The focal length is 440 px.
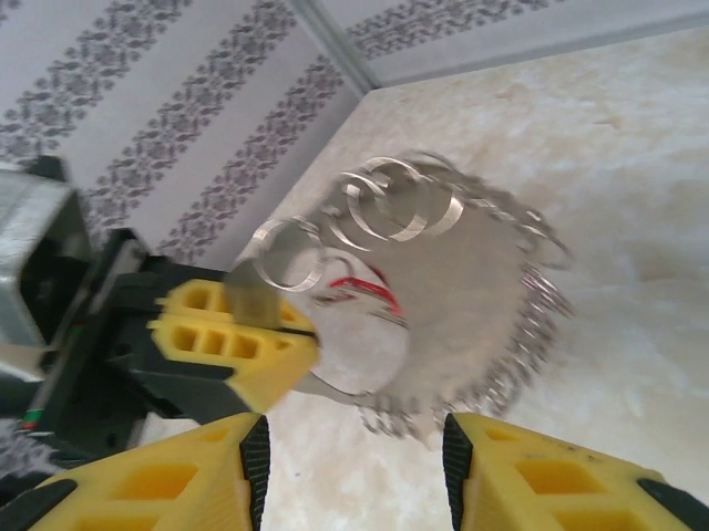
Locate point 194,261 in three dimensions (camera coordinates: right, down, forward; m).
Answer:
(-0.281, -0.015, 0.763)

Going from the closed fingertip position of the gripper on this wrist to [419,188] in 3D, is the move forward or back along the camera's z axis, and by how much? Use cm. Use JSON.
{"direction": "forward", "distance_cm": 2.4}

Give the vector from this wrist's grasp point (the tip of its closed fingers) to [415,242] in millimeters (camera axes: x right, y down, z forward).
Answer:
(18, -44, 39)

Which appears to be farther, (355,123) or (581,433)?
(355,123)

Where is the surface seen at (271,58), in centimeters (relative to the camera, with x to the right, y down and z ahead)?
(-14.5, -37.3, 76.0)

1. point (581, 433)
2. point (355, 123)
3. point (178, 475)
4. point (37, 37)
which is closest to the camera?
point (178, 475)

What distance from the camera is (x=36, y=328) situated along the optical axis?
141 millimetres

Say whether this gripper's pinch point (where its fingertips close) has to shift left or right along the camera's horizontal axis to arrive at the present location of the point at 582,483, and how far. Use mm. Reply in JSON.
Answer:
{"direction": "right", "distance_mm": 34}

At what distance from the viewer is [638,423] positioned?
0.793 ft

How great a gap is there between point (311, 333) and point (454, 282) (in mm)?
67

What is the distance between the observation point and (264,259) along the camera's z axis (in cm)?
13.9

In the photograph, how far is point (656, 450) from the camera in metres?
0.230

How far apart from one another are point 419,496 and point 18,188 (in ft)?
0.941

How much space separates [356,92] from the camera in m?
0.854

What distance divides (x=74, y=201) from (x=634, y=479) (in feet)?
0.549

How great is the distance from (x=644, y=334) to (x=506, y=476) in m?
0.256

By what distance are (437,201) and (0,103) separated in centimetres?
71.3

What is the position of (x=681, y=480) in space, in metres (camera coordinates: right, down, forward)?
(0.164, 0.106, 0.216)

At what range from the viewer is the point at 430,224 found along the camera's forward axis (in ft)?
0.417

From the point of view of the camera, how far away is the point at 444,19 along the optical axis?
617 millimetres

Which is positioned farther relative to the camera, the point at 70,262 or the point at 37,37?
the point at 37,37

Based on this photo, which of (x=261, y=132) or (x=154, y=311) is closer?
(x=154, y=311)

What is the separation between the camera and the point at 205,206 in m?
0.754

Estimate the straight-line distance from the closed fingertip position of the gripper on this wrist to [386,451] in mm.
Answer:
266

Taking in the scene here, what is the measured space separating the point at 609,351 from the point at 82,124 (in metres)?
0.720

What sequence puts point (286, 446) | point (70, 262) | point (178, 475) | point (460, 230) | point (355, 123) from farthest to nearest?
point (355, 123) > point (286, 446) > point (70, 262) > point (460, 230) > point (178, 475)

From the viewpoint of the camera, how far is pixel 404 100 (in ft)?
2.284
